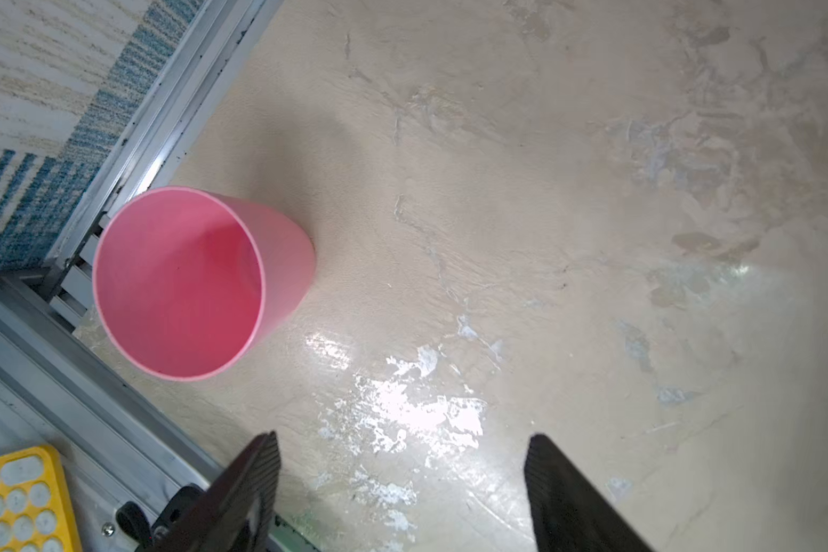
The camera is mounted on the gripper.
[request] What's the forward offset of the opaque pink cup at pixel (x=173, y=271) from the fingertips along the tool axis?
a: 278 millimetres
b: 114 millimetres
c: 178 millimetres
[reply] b
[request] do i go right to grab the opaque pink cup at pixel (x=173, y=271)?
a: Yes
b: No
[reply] b
